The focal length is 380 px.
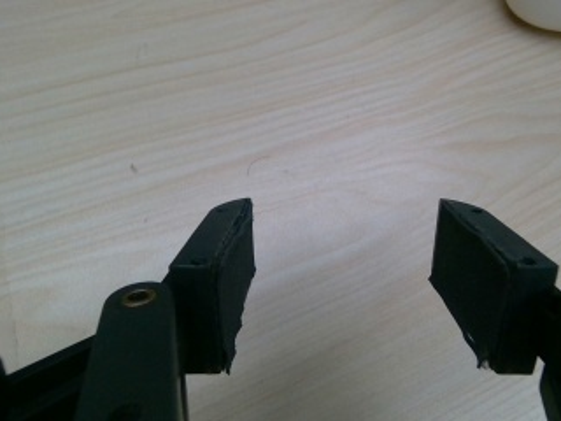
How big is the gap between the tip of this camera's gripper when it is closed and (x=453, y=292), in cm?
3.4

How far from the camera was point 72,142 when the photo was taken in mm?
191

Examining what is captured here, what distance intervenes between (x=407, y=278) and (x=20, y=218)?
165 mm

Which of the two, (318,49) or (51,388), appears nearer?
(51,388)

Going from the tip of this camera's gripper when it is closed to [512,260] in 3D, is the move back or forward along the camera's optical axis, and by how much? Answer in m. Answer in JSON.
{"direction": "back", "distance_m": 0.044}

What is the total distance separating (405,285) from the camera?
0.492ft

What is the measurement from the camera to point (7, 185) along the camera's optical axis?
0.180 meters

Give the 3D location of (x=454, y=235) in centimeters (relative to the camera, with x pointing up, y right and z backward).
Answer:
(-0.6, 4.2, -8.8)

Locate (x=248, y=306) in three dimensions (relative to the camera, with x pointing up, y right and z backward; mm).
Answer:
(-37, -12, -148)

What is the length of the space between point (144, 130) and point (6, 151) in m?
0.063

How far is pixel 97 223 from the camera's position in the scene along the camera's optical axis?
6.65 inches

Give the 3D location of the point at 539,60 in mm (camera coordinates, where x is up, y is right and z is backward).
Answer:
(90, 155, -214)

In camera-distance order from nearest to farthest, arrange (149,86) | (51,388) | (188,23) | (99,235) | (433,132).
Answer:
(51,388) < (99,235) < (433,132) < (149,86) < (188,23)

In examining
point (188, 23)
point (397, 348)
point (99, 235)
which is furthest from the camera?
point (188, 23)

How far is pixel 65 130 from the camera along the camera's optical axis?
19.5cm

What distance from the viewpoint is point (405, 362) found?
0.445ft

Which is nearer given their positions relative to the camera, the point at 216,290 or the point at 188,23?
the point at 216,290

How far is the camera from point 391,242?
0.522 feet

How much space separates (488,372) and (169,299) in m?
0.122

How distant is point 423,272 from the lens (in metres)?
0.152

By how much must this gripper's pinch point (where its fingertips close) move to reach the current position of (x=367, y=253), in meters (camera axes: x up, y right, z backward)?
(-0.010, 0.017, -0.045)

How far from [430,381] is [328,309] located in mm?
44

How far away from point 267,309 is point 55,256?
89 mm

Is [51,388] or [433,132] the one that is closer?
[51,388]

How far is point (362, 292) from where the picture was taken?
0.149 metres

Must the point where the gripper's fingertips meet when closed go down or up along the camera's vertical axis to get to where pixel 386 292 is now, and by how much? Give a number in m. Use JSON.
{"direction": "down", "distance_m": 0.025}

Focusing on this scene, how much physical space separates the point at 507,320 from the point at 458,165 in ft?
0.407
